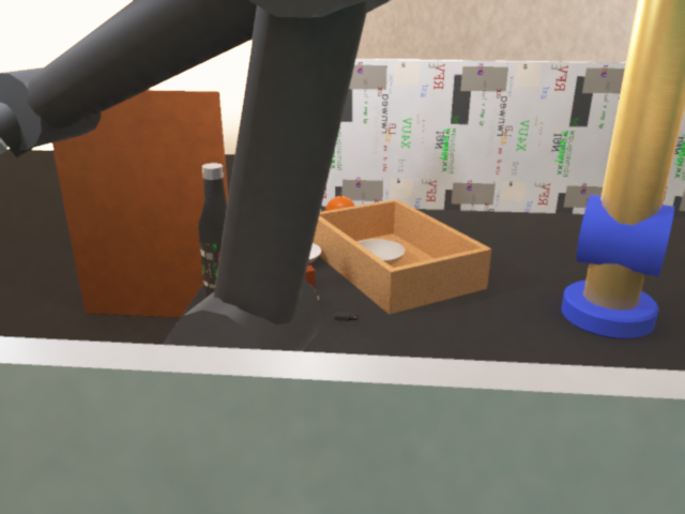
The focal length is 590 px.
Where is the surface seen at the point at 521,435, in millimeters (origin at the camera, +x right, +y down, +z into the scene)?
(75, 75, 247)

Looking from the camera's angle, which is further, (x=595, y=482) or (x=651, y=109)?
(x=651, y=109)

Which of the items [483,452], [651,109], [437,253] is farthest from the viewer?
[437,253]

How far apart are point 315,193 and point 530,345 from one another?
535 millimetres

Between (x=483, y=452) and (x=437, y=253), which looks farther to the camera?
(x=437, y=253)

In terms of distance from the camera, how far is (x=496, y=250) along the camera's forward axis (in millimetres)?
1186

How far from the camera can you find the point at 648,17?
731 millimetres

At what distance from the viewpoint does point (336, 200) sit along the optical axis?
1.274 metres

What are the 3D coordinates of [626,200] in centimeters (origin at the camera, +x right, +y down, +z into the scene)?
(39.6, -7.8, 82.2)

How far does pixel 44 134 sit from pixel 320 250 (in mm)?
521

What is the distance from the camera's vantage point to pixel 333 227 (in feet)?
3.569

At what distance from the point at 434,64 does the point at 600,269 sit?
75.3 centimetres

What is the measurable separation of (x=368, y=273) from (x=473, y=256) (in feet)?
0.583

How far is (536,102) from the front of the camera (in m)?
1.448

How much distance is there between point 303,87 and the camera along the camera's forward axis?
15.71 inches

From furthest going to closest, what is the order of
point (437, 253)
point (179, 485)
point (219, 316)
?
point (437, 253) → point (219, 316) → point (179, 485)

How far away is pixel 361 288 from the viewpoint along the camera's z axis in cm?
101.7

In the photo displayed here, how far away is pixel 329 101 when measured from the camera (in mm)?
413

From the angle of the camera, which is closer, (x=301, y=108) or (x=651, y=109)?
(x=301, y=108)

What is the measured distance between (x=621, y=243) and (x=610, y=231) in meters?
0.022

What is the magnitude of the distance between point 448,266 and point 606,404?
734 millimetres

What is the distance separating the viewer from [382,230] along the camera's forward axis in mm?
1240

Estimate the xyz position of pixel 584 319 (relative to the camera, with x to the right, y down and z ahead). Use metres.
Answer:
(0.366, 0.095, 0.891)
